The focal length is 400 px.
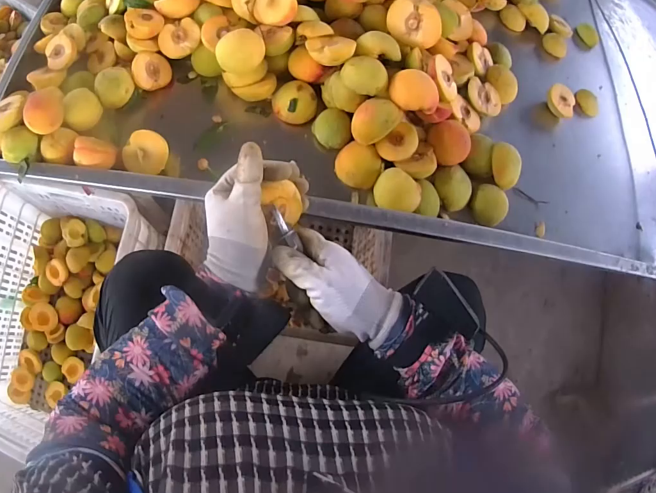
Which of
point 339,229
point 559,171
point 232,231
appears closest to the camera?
point 232,231

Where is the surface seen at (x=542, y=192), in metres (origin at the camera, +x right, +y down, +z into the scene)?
(0.349, -0.080, 0.561)

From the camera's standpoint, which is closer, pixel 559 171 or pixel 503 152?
pixel 503 152

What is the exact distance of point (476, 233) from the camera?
1.554 ft

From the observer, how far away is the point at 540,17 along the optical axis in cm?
62.6

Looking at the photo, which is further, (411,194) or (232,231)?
(411,194)

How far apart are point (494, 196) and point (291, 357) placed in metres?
0.535

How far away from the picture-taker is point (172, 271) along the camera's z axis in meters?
0.460

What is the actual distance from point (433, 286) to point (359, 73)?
0.276 metres

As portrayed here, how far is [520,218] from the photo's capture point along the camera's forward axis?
54.8cm

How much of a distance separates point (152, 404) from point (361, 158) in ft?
1.230

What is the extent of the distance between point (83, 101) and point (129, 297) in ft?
0.933

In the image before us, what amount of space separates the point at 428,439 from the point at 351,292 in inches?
5.61

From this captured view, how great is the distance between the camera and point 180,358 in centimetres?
32.5

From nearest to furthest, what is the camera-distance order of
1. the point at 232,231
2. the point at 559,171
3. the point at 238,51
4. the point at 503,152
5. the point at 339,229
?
the point at 232,231 < the point at 238,51 < the point at 503,152 < the point at 559,171 < the point at 339,229

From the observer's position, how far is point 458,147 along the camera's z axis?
502mm

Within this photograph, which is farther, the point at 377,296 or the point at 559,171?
the point at 559,171

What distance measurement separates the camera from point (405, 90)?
0.460 meters

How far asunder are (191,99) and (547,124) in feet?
1.955

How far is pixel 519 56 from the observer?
2.067 feet

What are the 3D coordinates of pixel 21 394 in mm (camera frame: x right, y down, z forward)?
(-680, 359, 656)

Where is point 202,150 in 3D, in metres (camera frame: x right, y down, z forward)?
(-0.169, -0.132, 0.511)

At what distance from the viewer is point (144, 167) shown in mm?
459
